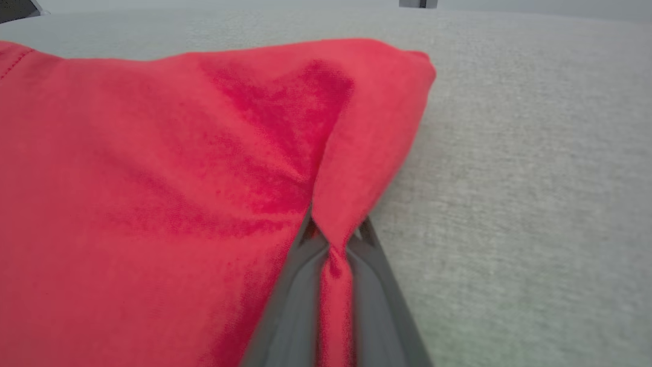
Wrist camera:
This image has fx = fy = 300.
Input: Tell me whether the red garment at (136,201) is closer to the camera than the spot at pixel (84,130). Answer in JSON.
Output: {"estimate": true}
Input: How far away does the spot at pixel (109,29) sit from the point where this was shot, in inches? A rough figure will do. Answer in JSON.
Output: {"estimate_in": 11}
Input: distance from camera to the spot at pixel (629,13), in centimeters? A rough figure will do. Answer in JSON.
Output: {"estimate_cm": 38}
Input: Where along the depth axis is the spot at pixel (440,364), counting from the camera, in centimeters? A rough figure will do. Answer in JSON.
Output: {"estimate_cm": 8}
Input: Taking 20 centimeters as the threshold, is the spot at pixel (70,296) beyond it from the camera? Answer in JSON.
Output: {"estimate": false}
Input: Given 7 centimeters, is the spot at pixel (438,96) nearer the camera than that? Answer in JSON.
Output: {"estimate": false}
